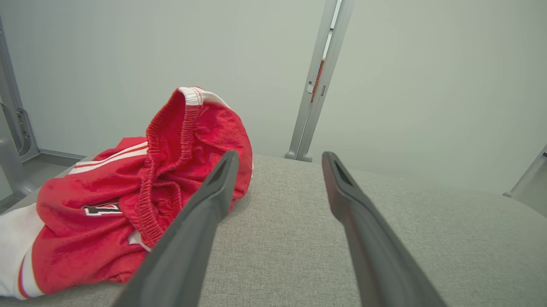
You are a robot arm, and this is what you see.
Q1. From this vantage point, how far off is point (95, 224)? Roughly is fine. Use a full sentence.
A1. Seen from the camera, point (95, 224) lies at a depth of 19 cm.

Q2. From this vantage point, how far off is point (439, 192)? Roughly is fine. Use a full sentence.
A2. Seen from the camera, point (439, 192) lies at a depth of 48 cm.

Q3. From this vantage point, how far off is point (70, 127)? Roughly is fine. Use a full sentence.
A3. Seen from the camera, point (70, 127) lies at a depth of 74 cm.

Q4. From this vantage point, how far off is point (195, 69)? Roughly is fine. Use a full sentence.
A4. Seen from the camera, point (195, 69) lies at a depth of 66 cm.

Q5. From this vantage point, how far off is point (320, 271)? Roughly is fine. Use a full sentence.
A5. Seen from the camera, point (320, 271) lies at a depth of 24 cm.

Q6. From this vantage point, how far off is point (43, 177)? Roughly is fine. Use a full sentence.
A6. Seen from the camera, point (43, 177) lies at a depth of 74 cm.

